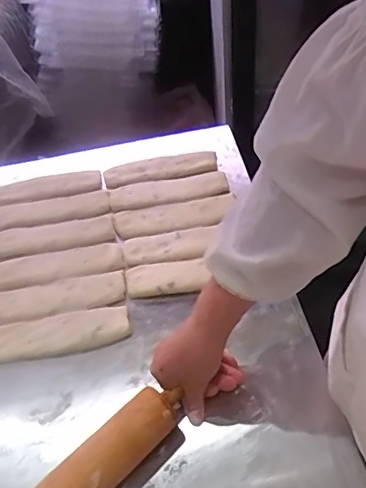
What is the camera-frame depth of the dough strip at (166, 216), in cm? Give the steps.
Opposite edges: (114, 228), (231, 207)
True size across the line of sight ~ 17.8 cm
Size in the image = sqrt((231 - 114)**2 + (228 - 207)**2) = 119 px
Focal length ~ 480 px
Depth = focal length * true size / size in the image = 480 * 17.8 / 119 = 71.8 cm
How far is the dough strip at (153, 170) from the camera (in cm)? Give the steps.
Opposite edges: (103, 178), (217, 159)
True size across the line of sight ~ 18.7 cm
Size in the image = sqrt((217 - 103)**2 + (178 - 159)**2) = 116 px
Depth = focal length * true size / size in the image = 480 * 18.7 / 116 = 77.4 cm
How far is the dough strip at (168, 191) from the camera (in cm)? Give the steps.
Opposite edges: (109, 200), (227, 182)
True size across the line of sight ~ 18.8 cm
Size in the image = sqrt((227 - 109)**2 + (200 - 182)**2) = 119 px
Depth = focal length * true size / size in the image = 480 * 18.8 / 119 = 75.8 cm
